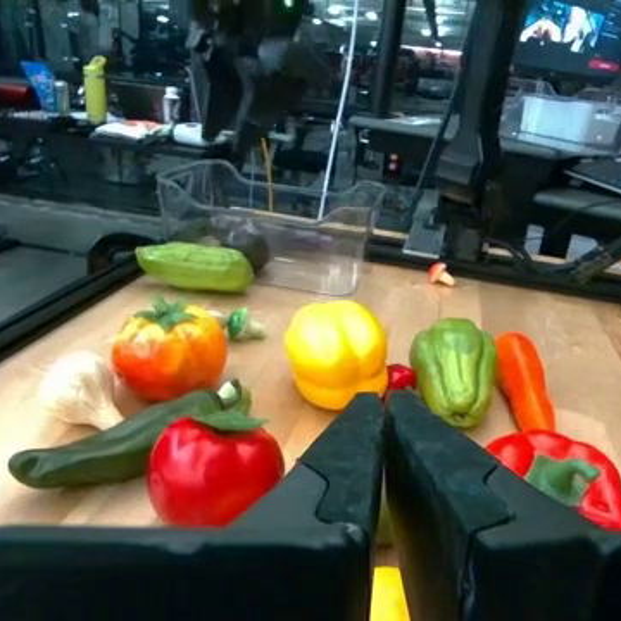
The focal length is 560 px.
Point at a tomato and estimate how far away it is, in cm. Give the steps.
Location: (169, 342)
Edges: (112, 350), (226, 350)
Apparent size = 226 - 112 = 114 px
Real size ≈ 8.0 cm
Distance from the camera = focal length * real size / apparent size = 560 * 8.0 / 114 = 39.3 cm
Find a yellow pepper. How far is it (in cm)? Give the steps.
Location: (335, 338)
Edges: (291, 365), (387, 341)
Apparent size = sqrt((387 - 291)^2 + (365 - 341)^2) = 99 px
Real size ≈ 7.4 cm
Distance from the camera = focal length * real size / apparent size = 560 * 7.4 / 99 = 41.9 cm
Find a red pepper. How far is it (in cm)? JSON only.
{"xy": [561, 464], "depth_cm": 26.6}
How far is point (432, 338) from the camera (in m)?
0.460
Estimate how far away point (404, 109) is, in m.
1.372
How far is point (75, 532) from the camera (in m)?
0.036
